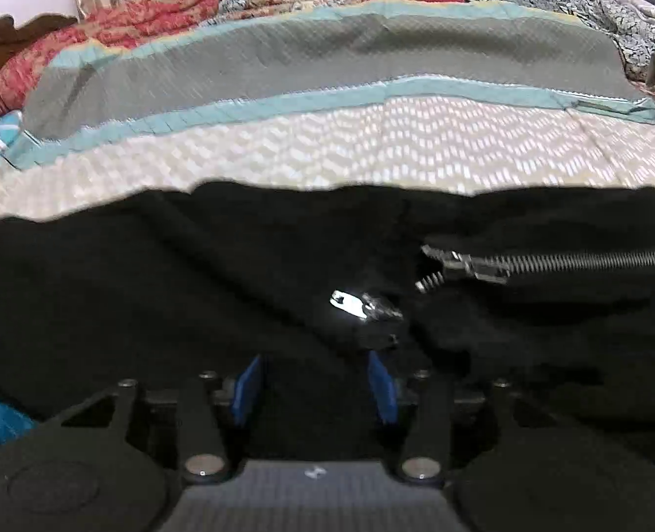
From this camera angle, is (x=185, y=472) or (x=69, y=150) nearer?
(x=185, y=472)

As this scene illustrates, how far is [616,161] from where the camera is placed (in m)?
0.217

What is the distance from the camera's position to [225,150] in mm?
332

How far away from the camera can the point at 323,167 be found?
263mm

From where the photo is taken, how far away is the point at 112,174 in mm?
347

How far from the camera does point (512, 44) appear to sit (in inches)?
19.22

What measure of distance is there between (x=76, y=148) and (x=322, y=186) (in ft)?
1.565

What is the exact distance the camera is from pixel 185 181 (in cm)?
29.6

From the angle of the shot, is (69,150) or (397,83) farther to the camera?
(69,150)

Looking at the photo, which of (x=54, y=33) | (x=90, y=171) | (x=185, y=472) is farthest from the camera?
(x=54, y=33)

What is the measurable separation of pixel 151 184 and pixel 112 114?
16.80 inches

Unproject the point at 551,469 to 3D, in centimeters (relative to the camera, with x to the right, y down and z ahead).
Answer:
(4.0, 3.6, 4.9)

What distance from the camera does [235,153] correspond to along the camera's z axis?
32.0cm

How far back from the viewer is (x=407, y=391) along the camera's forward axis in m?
0.086

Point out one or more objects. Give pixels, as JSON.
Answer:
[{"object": "shiny metal fastener", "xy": [360, 306]}, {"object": "metal zipper", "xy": [557, 262]}, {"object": "black pants", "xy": [173, 291]}]

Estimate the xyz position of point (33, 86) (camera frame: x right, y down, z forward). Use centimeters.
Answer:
(-74.5, -46.9, 63.5)

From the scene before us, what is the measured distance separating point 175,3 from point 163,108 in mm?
717

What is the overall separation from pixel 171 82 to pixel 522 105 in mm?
603
